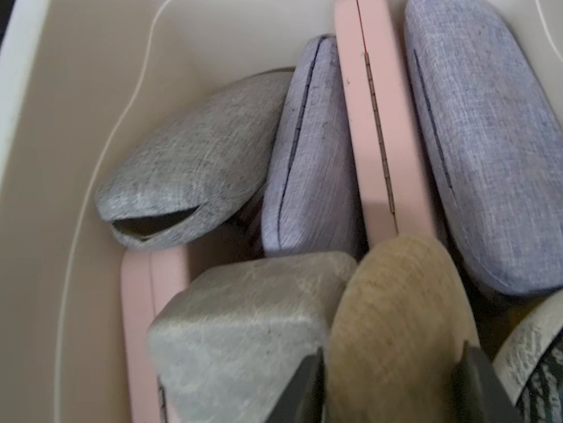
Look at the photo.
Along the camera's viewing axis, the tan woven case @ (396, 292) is 8.6 cm out.
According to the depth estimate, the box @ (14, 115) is 14.4 cm from the camera.
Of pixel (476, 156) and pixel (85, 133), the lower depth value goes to pixel (476, 156).
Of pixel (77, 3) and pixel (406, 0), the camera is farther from pixel (406, 0).
